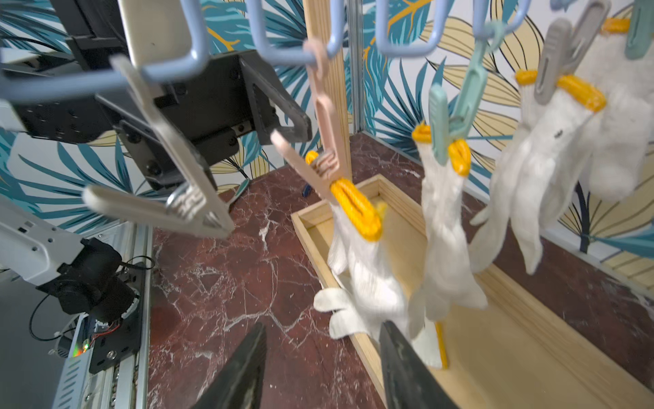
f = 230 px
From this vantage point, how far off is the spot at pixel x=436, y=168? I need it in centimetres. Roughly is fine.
16
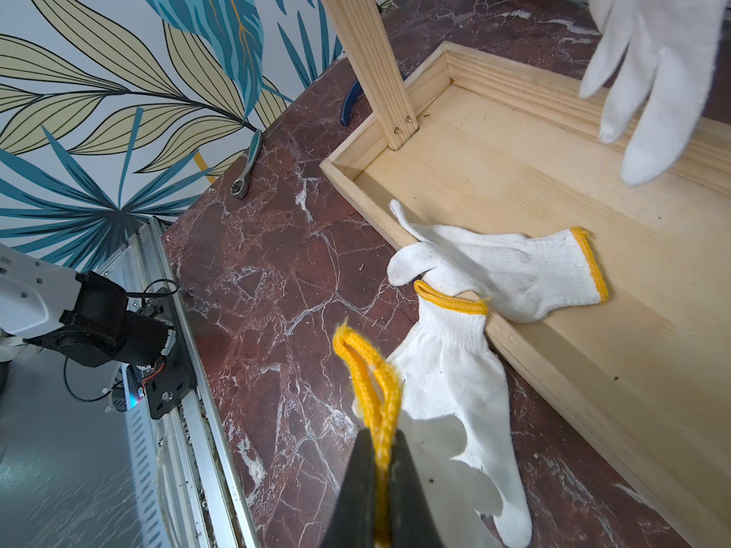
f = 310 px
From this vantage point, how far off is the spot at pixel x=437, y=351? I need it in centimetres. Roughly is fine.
30
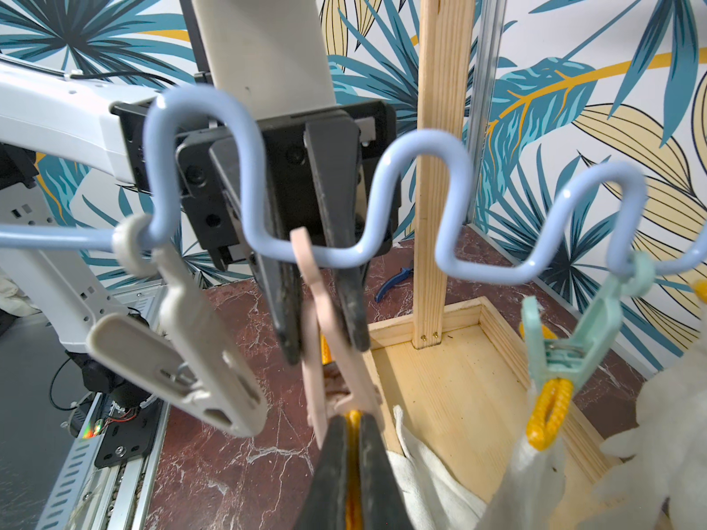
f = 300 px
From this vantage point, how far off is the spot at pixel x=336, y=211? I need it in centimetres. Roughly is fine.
9
